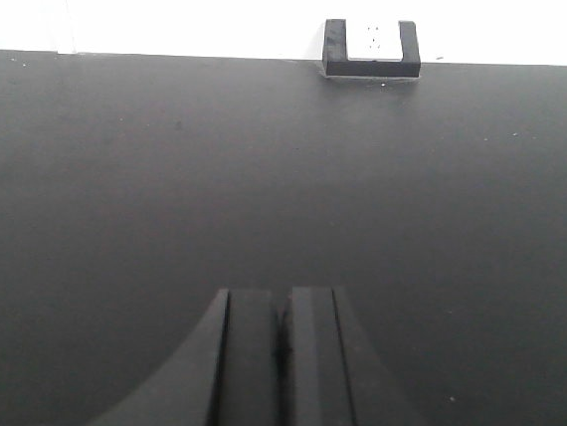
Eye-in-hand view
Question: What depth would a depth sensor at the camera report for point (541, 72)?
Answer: It's about 80.3 centimeters away.

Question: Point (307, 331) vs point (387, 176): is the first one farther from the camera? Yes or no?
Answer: No.

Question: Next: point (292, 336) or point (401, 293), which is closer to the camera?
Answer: Point (292, 336) is closer to the camera.

